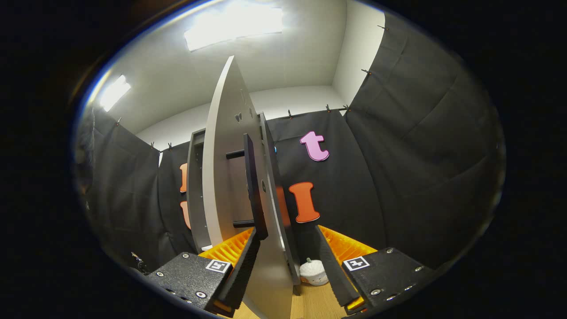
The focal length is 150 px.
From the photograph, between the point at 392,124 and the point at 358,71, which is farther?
the point at 358,71

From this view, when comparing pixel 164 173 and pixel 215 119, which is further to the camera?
pixel 164 173

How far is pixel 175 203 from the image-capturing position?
0.750 metres

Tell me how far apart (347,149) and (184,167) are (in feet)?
3.746

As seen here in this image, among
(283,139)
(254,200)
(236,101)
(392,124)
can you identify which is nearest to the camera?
(254,200)

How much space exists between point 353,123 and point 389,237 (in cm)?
95.7

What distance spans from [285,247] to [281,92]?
205.0cm

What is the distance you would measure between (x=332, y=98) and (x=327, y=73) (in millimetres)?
517

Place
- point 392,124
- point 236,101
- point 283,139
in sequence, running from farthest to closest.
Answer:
point 283,139, point 392,124, point 236,101

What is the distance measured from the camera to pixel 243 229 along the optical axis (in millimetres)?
149

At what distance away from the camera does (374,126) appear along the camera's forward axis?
77.1cm

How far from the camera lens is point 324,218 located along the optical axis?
28.20 inches

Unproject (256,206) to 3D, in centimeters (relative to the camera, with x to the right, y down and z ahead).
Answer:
(-2.9, 5.0, 13.6)

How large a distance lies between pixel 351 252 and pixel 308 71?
226.4 centimetres

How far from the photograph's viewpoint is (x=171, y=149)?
2.911ft

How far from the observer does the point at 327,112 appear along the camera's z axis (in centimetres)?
101.6

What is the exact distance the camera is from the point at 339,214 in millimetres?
715

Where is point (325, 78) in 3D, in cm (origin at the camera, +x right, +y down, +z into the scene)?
(66.1, -153.3, 183.0)

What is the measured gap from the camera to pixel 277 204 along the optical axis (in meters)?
0.398

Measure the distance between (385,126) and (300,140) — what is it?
1.862ft

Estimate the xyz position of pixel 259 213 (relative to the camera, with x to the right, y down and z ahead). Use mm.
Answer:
(-26, 60, 138)

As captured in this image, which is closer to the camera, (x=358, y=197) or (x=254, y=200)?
(x=254, y=200)

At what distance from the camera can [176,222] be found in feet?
2.294
